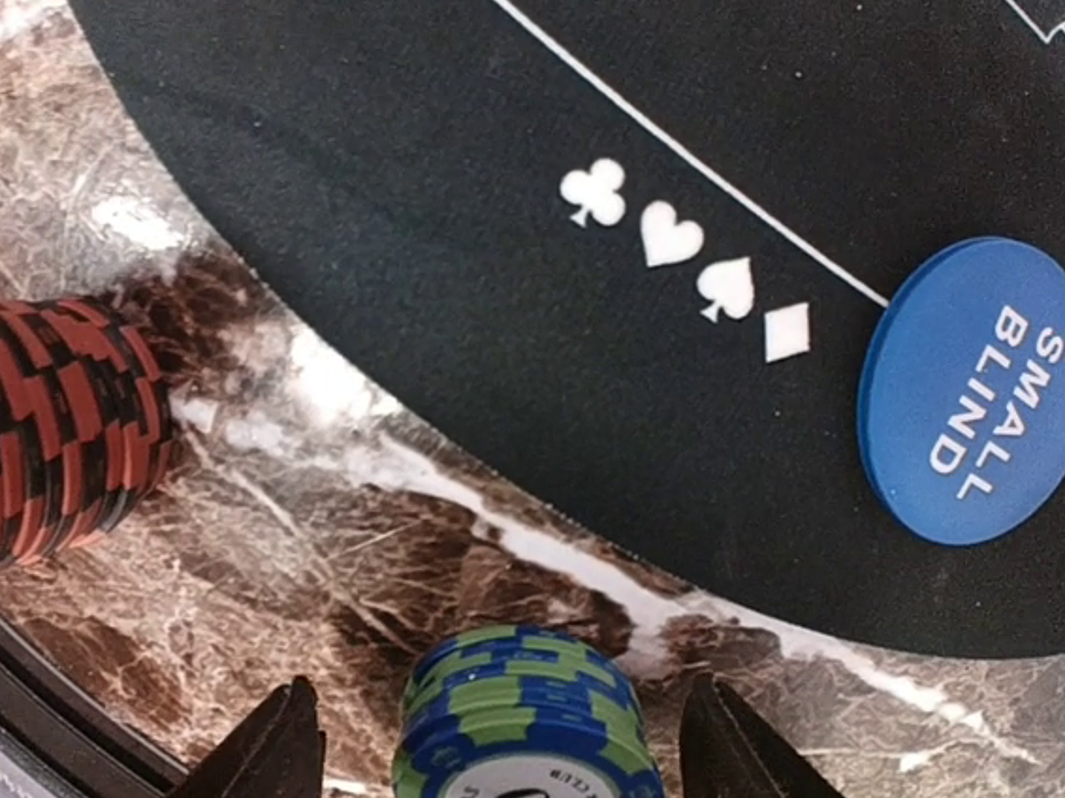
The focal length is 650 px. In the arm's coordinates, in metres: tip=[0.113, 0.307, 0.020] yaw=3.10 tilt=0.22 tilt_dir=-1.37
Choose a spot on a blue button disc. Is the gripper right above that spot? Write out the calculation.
Blue button disc: at (979, 367)
Going straight down, the gripper lands at: (502, 719)
Offset right in the image ≈ 0.071 m
Offset up in the image ≈ 0.057 m
Image right, in the arm's axes = (cos(yaw), sin(yaw)) = (cos(3.10), sin(3.10)) = (-0.999, 0.042)
Image up, in the arm's axes = (-sin(yaw), cos(yaw)) = (-0.042, -0.999)
Move = offset right * image right + offset up * image up = 0.071 * (-0.999, 0.042) + 0.057 * (-0.042, -0.999) = (-0.073, -0.054) m
Goal = tip + move = (0.113, 0.307) + (-0.073, -0.054) = (0.040, 0.253) m
Length of the move = sqrt((-0.073)^2 + (-0.054)^2) = 0.091 m
Lined up (within 0.02 m)? 0.091 >= 0.02, so no
